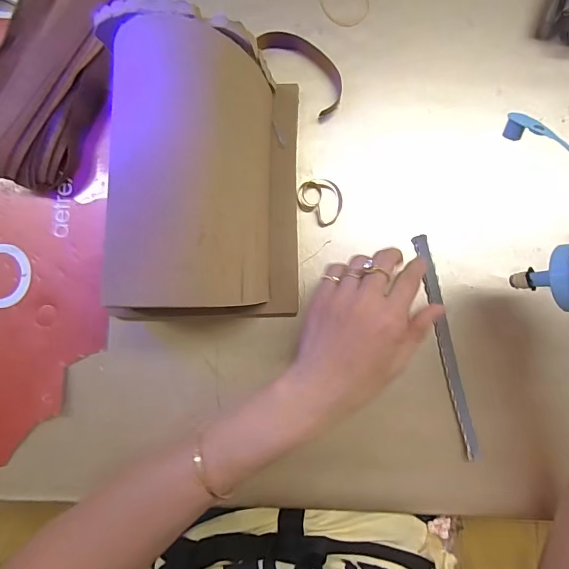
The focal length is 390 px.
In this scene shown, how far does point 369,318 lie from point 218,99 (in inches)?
7.09

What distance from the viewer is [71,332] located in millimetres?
356

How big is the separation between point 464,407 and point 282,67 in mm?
345

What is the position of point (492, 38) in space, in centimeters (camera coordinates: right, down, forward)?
(20.0, -23.7, 34.6)

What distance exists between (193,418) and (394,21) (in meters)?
0.407

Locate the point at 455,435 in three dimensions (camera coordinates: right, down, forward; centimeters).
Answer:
(14.6, 12.7, 33.5)

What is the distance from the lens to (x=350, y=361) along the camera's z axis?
26.8 centimetres

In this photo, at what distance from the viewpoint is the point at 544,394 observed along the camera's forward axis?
34.0cm

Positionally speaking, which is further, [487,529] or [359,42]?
[487,529]

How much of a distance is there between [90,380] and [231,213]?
0.199 metres

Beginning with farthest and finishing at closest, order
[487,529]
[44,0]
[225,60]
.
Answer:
[487,529] → [44,0] → [225,60]

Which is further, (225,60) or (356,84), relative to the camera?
(356,84)

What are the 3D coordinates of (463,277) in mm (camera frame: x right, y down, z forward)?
(161, -7, 342)

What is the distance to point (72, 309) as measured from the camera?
14.07 inches

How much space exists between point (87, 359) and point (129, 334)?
0.131ft

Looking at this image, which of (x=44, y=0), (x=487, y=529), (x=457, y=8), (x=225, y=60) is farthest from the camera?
(x=487, y=529)

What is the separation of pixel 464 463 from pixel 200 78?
1.193 ft

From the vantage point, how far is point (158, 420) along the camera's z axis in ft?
1.129

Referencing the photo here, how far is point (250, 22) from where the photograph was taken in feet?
1.154

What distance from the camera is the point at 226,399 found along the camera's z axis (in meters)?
0.352

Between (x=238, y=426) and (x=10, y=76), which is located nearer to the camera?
(x=238, y=426)

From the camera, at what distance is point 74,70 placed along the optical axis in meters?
0.323

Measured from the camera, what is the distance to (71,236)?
36.1 centimetres
